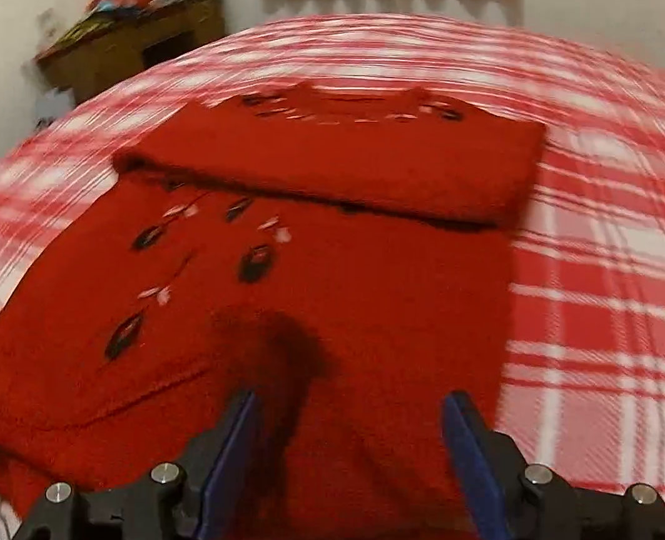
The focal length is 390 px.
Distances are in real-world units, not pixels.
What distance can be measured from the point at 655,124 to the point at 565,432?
552mm

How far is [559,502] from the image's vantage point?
0.056 meters

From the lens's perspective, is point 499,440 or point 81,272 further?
point 81,272

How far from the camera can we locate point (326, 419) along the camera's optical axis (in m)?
0.138

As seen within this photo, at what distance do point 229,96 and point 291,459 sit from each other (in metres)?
0.496

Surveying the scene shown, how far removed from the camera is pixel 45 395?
0.155m

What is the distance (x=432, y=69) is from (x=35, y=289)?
571 millimetres

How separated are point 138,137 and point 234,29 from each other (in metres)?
2.457

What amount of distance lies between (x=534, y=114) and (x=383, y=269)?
347 mm

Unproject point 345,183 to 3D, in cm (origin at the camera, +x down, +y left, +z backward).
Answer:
(-5.9, -0.8, -25.6)

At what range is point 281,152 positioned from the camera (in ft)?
0.989

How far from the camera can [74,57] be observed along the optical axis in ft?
4.640

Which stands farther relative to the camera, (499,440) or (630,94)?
(630,94)

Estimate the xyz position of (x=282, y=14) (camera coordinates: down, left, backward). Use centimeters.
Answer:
(-170.4, 35.0, -210.6)

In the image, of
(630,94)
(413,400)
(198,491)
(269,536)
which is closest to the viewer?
(198,491)

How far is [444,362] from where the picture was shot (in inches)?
6.02

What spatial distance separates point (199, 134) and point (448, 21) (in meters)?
1.095

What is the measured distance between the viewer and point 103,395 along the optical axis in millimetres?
153

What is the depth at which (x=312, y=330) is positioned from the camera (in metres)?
0.168

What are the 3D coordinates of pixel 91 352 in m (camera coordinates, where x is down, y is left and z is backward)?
(0.043, 0.132, -0.174)

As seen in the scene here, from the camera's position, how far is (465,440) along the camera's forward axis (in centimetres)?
8.8

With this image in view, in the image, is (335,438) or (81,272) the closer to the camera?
(335,438)

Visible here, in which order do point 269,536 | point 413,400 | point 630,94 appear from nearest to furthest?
point 269,536 < point 413,400 < point 630,94
